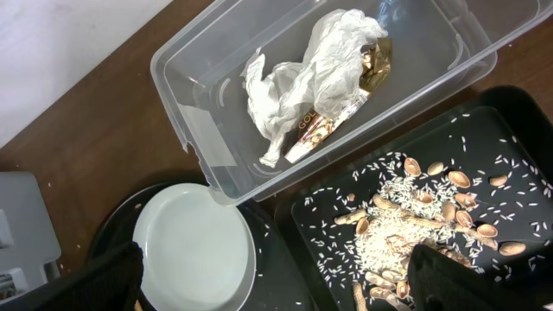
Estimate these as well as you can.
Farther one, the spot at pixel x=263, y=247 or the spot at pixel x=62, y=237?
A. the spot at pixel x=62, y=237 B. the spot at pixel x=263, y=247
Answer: A.
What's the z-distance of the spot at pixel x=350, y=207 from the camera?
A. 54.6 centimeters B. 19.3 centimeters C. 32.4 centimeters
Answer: C.
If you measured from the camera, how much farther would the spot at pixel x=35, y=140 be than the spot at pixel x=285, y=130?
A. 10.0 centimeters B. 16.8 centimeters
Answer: B.
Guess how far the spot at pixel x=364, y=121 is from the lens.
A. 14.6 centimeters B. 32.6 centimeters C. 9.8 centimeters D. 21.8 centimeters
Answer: B.
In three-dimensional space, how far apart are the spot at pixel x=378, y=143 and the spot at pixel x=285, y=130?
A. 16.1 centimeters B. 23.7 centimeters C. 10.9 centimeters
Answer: C.
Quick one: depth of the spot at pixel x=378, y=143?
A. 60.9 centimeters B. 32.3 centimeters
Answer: B.
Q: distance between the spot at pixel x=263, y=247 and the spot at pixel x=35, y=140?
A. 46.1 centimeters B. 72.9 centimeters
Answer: A.
